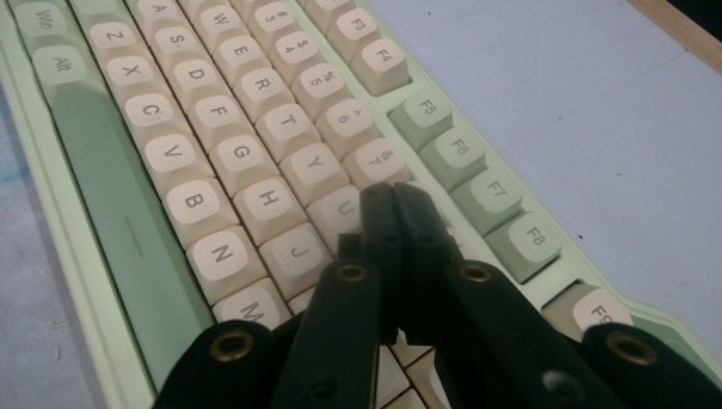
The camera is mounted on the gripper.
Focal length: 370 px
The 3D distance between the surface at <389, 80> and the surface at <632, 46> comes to 217 millimetres.
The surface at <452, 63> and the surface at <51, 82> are 180 millimetres apart.
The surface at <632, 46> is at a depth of 252 millimetres.
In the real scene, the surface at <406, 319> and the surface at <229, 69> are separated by 110 millimetres, point to point.
